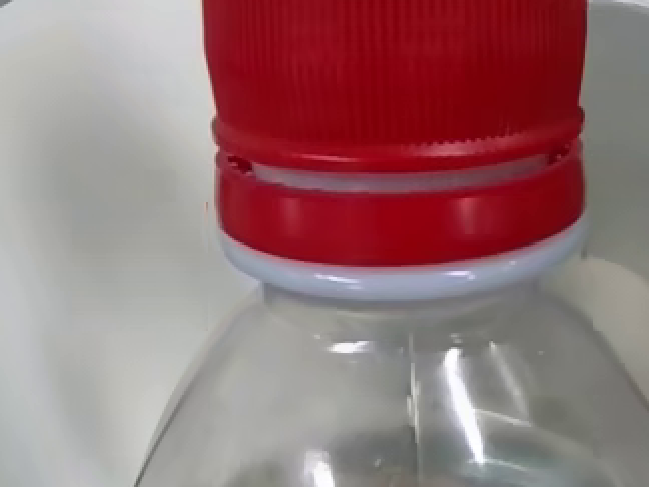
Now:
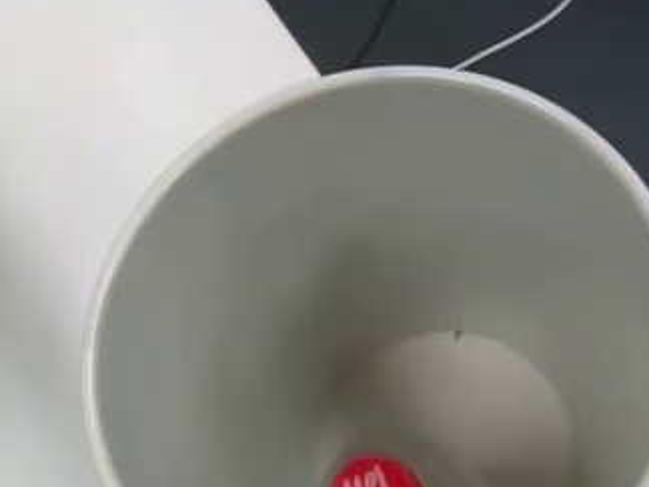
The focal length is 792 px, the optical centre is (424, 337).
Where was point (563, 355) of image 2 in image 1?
out of view
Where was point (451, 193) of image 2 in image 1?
[607, 110]
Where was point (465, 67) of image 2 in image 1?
hidden
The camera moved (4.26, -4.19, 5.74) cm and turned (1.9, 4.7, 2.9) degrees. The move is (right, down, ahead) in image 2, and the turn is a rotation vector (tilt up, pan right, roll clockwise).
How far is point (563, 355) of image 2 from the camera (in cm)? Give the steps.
Same point in image 1: out of view, so can't triangulate
Estimated depth ≈ 44.4 cm
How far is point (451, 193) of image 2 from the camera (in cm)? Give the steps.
Same point in image 1: (607, 110)
Lens distortion: small
With the camera's turn undone = (607, 110) rotated by (-1.9, -4.7, -2.9) degrees = (528, 134)
Parallax in x = 528 - 451 = 77 px
Pixels from centre = 528 - 424 = 104 px
Depth = (focal length × move right - pixels from centre × move ahead) / parallax = (792 × 4.26 - 104 × 5.74) / 77 = (3373.92 - 596.96) / 77 = 2776.96 / 77 = 36.1 cm
